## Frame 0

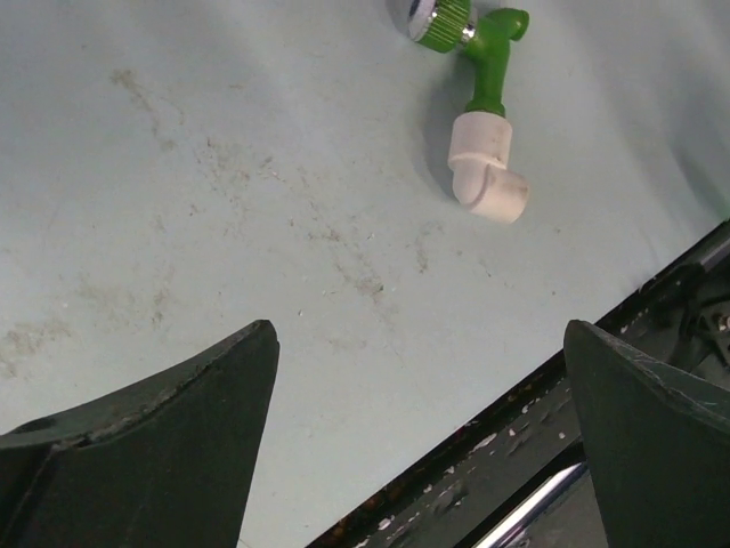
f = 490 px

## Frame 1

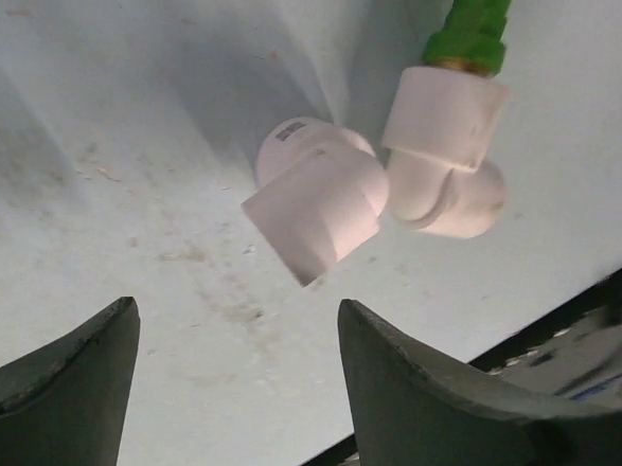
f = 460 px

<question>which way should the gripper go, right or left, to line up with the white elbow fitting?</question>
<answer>Right.</answer>
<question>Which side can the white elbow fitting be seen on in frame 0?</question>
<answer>Right.</answer>
